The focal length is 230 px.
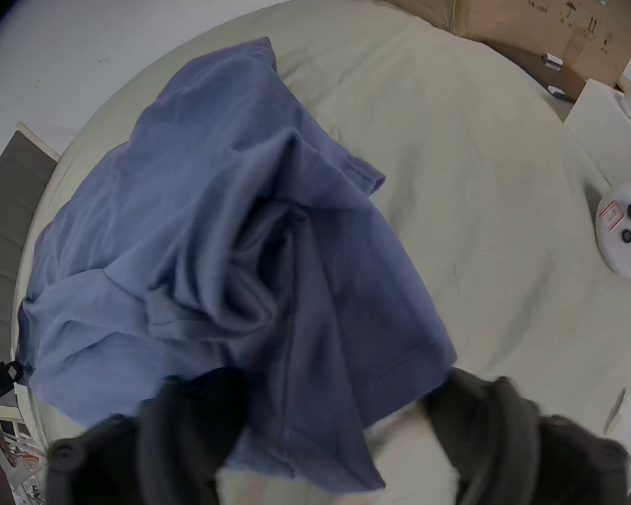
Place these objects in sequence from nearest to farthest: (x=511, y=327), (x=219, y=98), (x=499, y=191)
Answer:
(x=511, y=327) < (x=499, y=191) < (x=219, y=98)

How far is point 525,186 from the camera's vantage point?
101 millimetres

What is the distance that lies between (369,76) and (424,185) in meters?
0.124

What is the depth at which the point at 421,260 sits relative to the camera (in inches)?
3.95

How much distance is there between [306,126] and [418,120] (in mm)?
75

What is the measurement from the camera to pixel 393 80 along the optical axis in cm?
15.3

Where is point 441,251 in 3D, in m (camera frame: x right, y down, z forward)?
(0.059, -0.001, 0.100)

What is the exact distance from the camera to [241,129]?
0.146m

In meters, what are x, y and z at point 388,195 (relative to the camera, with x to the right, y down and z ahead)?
(0.038, -0.030, 0.115)

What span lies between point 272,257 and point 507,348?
12.3 centimetres

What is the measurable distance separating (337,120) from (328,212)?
7.5cm

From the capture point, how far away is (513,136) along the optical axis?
0.115m

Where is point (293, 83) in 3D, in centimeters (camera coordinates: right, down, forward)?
(-2.2, -15.0, 17.4)

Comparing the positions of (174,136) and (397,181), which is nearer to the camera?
(397,181)

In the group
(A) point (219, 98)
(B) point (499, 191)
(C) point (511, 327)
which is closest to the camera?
(C) point (511, 327)

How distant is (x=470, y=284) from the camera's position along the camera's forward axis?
0.300 ft

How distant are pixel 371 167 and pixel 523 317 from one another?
4.41 inches

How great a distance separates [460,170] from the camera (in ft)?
0.369

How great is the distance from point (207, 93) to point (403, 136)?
16.8 centimetres

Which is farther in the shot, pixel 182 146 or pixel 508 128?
pixel 182 146

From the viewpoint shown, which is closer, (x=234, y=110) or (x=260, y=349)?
(x=260, y=349)

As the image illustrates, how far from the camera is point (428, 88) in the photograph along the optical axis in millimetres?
144

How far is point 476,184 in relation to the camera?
0.354ft
